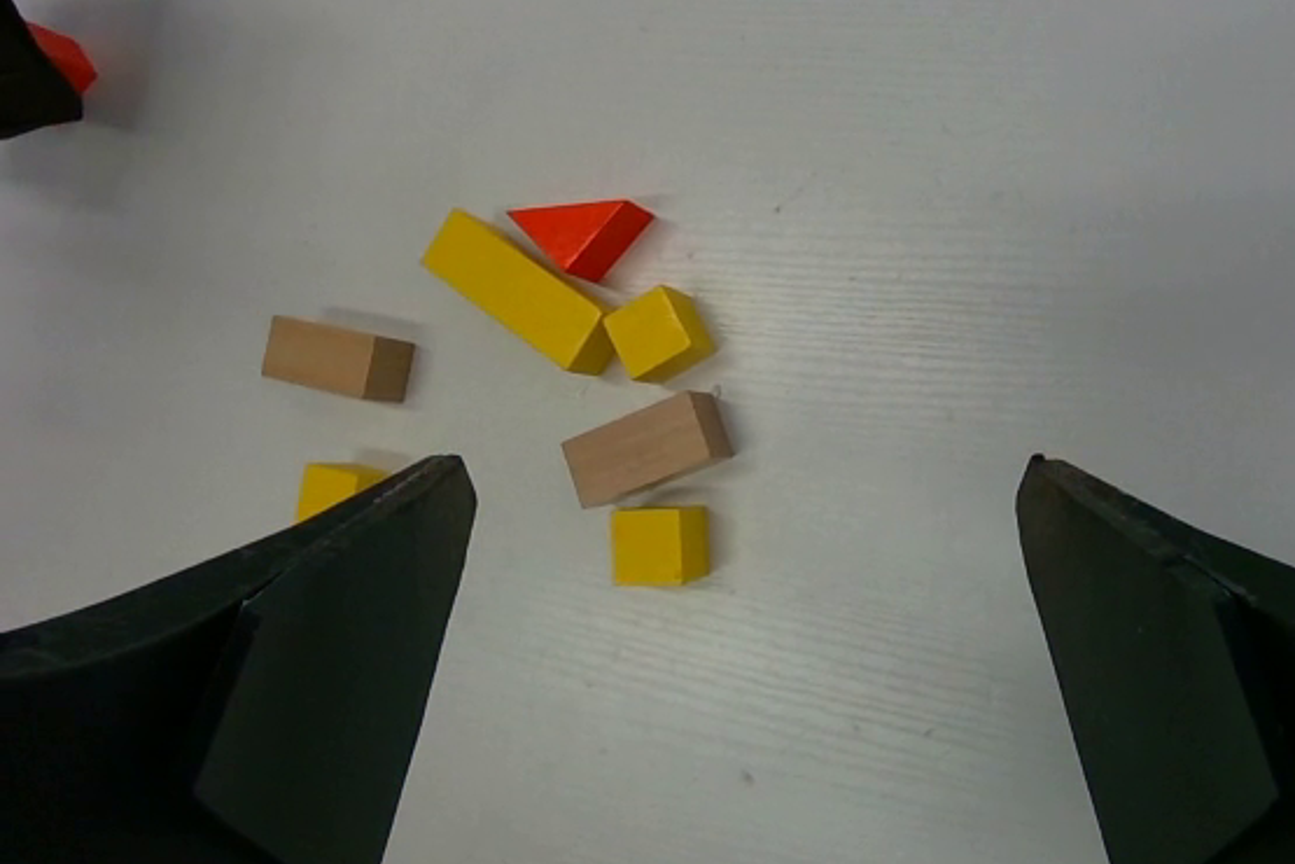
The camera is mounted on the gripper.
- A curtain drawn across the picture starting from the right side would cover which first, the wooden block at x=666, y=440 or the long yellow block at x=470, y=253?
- the wooden block
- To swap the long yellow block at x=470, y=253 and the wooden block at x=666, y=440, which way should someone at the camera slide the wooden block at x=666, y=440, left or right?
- left
